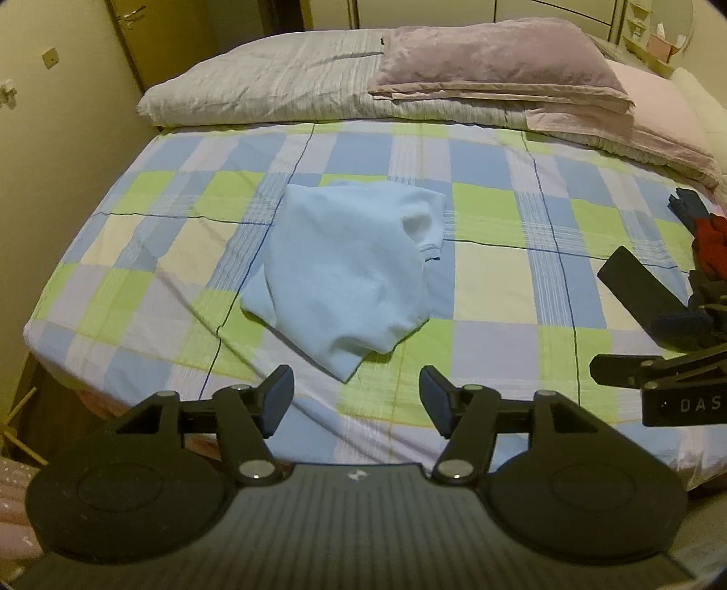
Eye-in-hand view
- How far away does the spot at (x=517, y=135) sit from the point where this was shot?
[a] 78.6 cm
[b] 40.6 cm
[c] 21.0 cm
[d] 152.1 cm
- [a] 78.6 cm
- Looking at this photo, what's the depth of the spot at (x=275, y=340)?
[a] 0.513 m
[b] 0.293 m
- [a] 0.513 m
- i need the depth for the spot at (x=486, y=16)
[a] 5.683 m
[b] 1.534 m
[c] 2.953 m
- [b] 1.534 m
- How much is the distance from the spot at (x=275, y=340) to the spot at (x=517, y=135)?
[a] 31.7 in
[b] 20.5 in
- [a] 31.7 in
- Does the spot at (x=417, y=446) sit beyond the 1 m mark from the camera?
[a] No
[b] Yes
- [a] No
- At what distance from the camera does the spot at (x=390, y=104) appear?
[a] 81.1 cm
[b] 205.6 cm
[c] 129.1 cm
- [a] 81.1 cm
